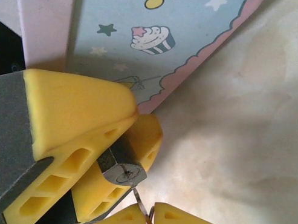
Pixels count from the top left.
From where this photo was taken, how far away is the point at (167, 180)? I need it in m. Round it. 0.15
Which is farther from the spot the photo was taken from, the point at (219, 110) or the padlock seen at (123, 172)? point at (219, 110)
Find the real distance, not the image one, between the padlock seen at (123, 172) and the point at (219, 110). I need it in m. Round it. 0.06
